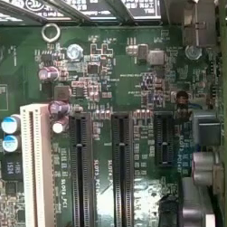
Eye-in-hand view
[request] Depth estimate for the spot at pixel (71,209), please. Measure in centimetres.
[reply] Approximately 18.9 cm.
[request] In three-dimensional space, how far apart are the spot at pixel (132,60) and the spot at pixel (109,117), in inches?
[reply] About 1.2 in, straight-line.
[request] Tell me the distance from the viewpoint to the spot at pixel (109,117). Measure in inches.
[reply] It's roughly 7.1 in from the lens.
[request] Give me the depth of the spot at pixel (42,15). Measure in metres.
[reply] About 0.160 m.
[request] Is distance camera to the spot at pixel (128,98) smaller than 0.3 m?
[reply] Yes.
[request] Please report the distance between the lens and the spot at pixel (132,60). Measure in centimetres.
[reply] It's about 17.6 cm away.
